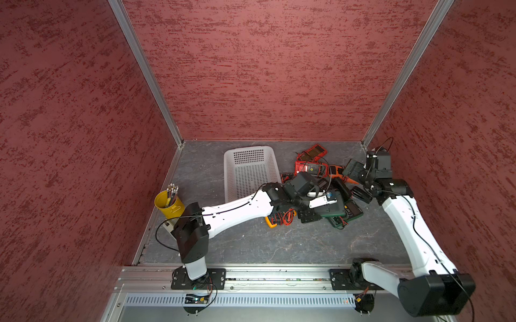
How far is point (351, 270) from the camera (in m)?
0.691
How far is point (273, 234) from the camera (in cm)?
87.0
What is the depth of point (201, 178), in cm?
105.1
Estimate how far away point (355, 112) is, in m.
1.107
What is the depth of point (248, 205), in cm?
50.0
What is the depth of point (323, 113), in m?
1.111
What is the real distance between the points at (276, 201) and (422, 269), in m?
0.342
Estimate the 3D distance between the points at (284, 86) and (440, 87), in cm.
62.8
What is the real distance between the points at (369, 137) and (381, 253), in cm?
69.4
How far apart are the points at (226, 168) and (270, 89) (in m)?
0.455
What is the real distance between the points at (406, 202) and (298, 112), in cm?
73.5
